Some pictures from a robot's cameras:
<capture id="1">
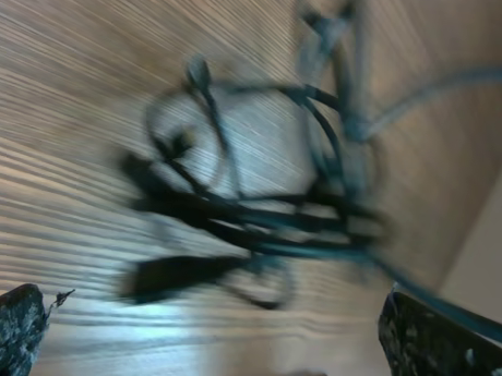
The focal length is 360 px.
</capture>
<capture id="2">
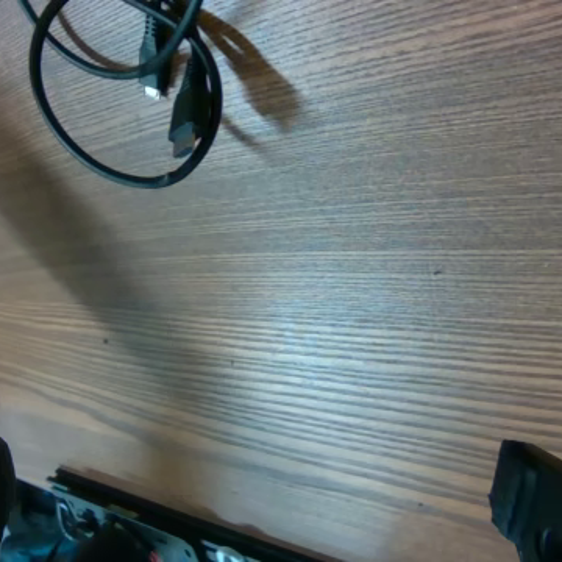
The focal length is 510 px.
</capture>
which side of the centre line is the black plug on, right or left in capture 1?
left
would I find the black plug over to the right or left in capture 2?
left
